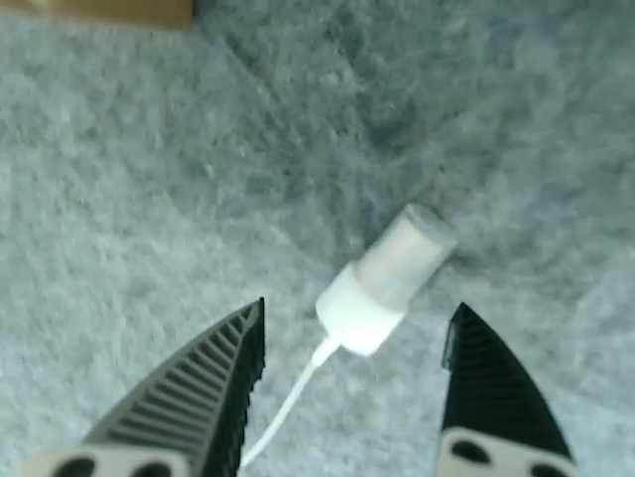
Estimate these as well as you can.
**Question:** what depth is pixel x=566, y=211 at
(in centimetres)
**Answer:** It's about 11.9 centimeters away.

**Question:** Which is nearer in depth, pixel x=76, y=273 or pixel x=23, y=413?
**Answer:** Pretty sure it's pixel x=76, y=273.

**Question:** Depth to pixel x=336, y=58, please. (in centimetres)
**Answer:** Its depth is about 12.0 centimeters.

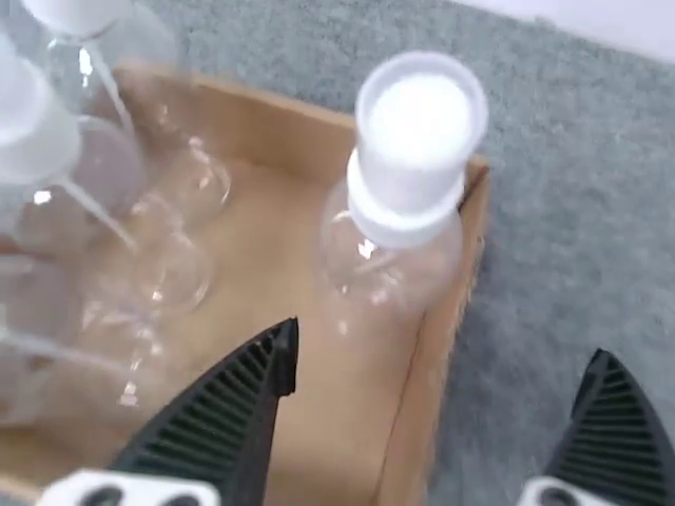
**Question:** what depth is pixel x=405, y=40 at
(in centimetres)
**Answer:** It's about 28.5 centimeters away.

**Question:** Which is nearer in depth, pixel x=396, y=421 or pixel x=656, y=77?
**Answer:** Pretty sure it's pixel x=396, y=421.

**Question:** Depth to pixel x=521, y=366, please. (in centimetres)
**Answer:** Its depth is about 20.7 centimeters.

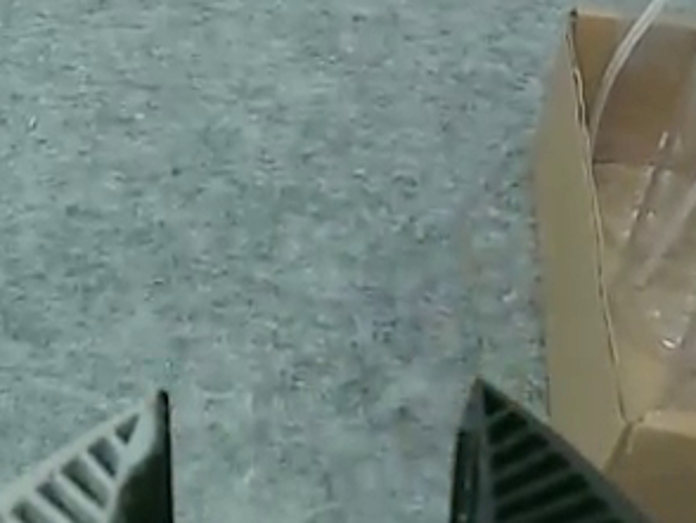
**Question:** what depth is pixel x=382, y=483 at
(in centimetres)
**Answer:** It's about 26.5 centimeters away.

**Question:** Which is nearer in depth, pixel x=10, y=363 or pixel x=545, y=517?
**Answer:** Pretty sure it's pixel x=545, y=517.

**Question:** Depth to pixel x=320, y=91, please. (in centimetres)
**Answer:** Its depth is about 38.8 centimeters.

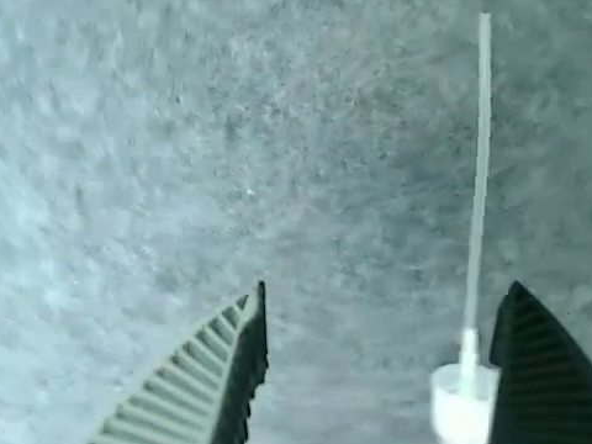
**Question:** what depth is pixel x=324, y=126 at
(in centimetres)
**Answer:** It's about 19.1 centimeters away.

**Question:** Depth to pixel x=519, y=176, please. (in centimetres)
**Answer:** Its depth is about 18.4 centimeters.

